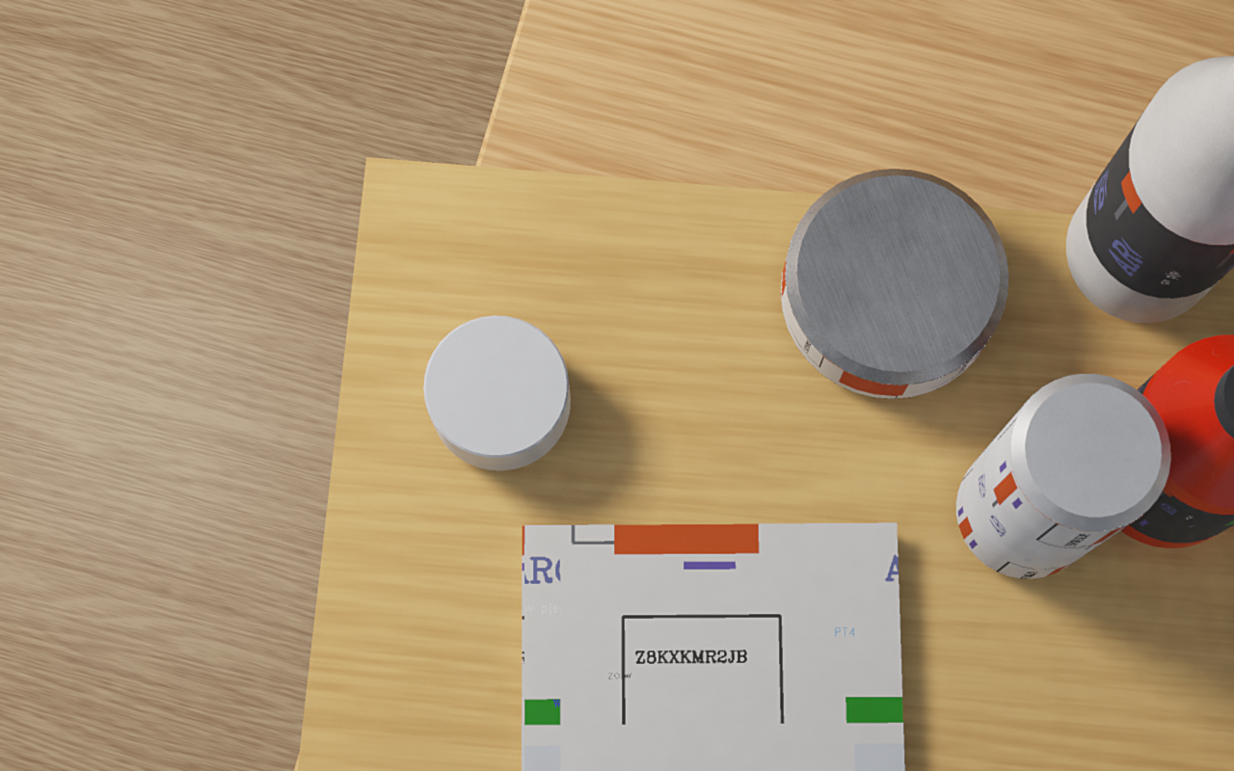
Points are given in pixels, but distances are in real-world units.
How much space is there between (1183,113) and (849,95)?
0.196 m

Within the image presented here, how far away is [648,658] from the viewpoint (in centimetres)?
86.3

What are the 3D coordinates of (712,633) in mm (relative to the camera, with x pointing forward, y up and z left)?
(865, -94, -36)

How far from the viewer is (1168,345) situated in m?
0.898

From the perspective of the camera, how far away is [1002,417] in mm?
892

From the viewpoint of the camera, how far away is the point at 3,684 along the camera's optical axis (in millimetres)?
1628

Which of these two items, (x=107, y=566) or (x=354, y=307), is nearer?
(x=354, y=307)

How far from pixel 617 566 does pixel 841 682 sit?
0.095 m

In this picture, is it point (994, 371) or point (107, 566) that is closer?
point (994, 371)

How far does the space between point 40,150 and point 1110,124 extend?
1.013 metres

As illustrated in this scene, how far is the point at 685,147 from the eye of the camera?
91.6 cm

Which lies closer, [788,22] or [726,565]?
[726,565]

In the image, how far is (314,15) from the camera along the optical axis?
1731 millimetres

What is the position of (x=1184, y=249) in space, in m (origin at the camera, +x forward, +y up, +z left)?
(0.798, 0.048, -0.198)

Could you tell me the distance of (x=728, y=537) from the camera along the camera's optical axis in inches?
34.37

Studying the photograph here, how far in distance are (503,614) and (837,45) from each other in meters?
0.266

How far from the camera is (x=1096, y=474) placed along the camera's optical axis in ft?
2.465
